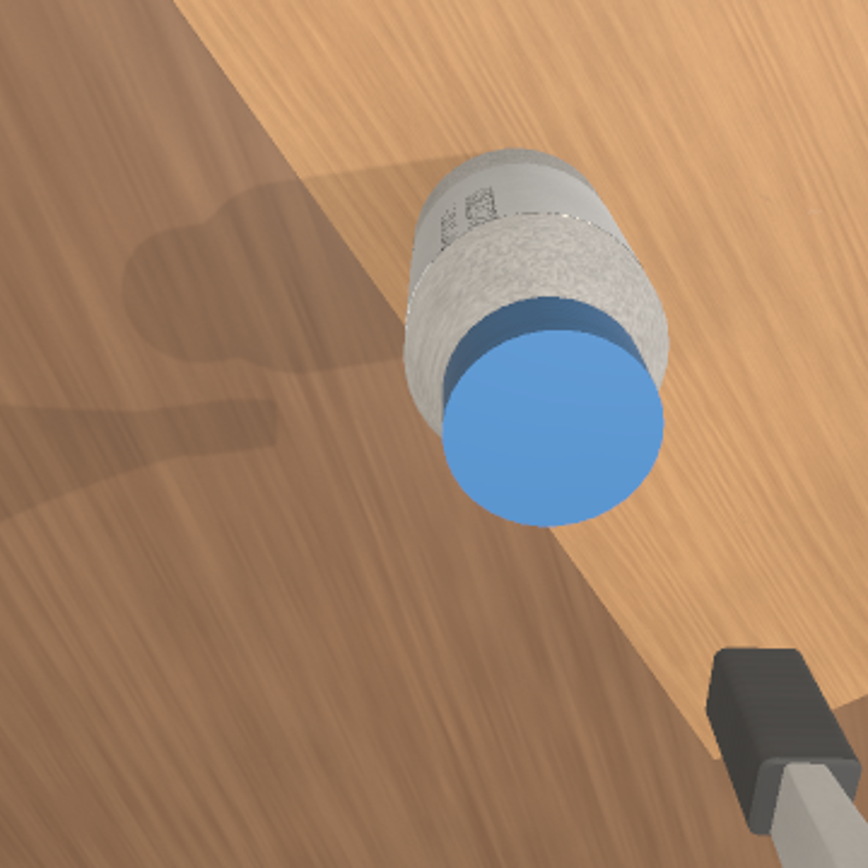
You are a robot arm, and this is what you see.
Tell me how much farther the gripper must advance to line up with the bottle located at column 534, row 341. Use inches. 0.7in
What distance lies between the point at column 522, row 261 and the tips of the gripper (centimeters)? 6.5cm
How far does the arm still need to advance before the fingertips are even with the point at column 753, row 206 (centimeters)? 10.5cm
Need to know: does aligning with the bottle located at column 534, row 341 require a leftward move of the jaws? nope
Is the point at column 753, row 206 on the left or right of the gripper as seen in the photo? right
